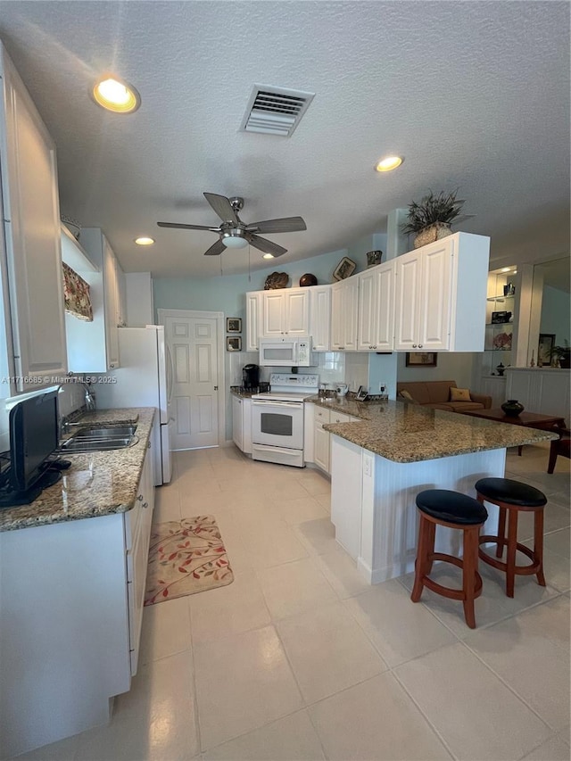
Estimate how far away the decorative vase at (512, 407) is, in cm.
415.2
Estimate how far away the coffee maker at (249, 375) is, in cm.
470.7
